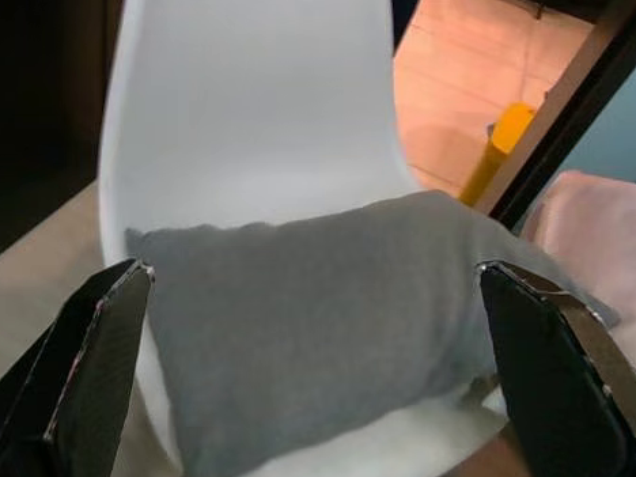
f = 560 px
is there a pillow here
Reply YES or NO. YES
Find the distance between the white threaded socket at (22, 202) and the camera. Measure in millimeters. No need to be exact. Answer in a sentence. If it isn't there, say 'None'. None
Estimate depth: the point at (435, 453). Measure in millimeters. No need to be exact. Tell me briefly. Looks like 524 millimetres.
